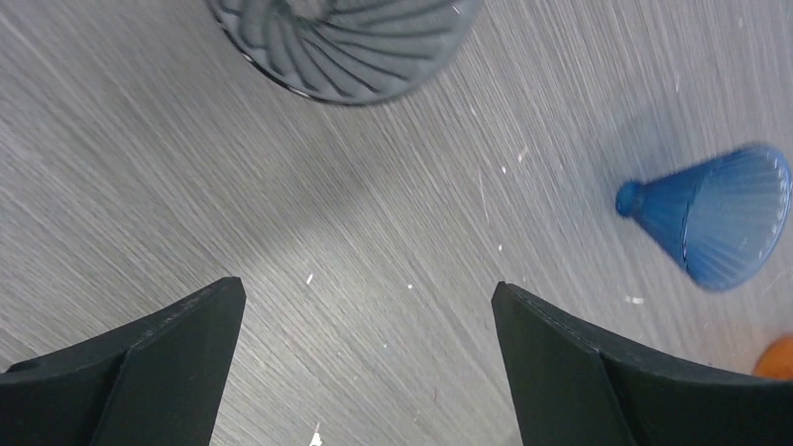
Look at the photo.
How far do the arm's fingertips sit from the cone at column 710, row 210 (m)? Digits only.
0.260
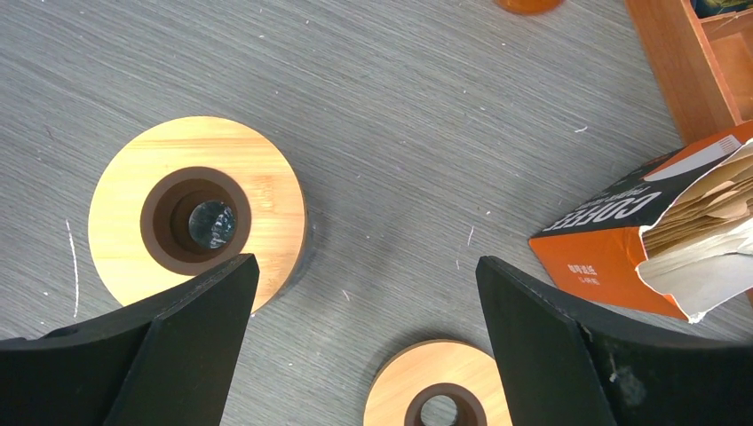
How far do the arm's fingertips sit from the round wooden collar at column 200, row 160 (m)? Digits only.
0.125
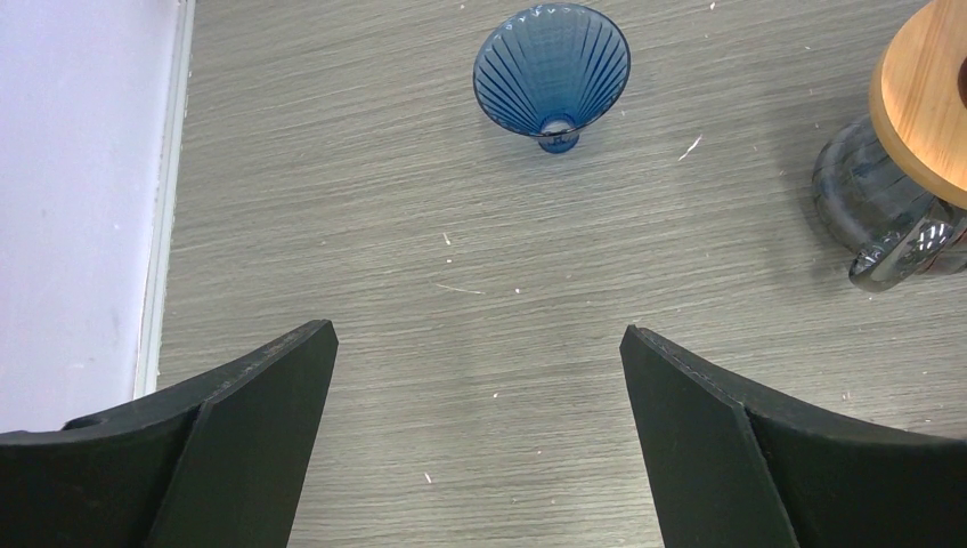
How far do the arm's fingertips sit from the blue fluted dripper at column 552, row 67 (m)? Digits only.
0.251
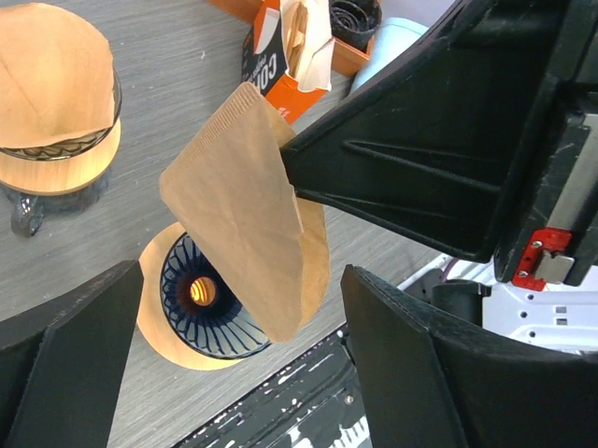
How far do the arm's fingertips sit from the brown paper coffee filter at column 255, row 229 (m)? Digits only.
0.027
